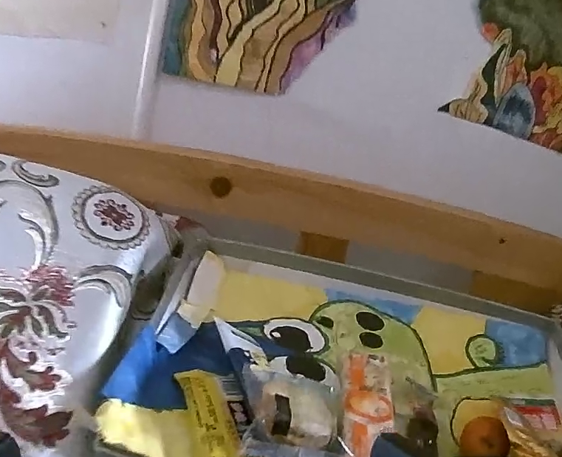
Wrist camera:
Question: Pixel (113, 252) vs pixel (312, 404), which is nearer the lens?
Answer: Pixel (312, 404).

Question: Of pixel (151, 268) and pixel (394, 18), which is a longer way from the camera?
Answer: Pixel (394, 18).

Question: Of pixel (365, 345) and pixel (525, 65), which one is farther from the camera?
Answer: Pixel (525, 65).

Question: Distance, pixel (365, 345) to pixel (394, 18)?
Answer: 325mm.

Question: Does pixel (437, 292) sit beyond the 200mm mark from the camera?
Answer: Yep.

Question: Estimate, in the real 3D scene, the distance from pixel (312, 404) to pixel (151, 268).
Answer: 177mm.

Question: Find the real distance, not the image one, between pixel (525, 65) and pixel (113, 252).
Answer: 467mm.

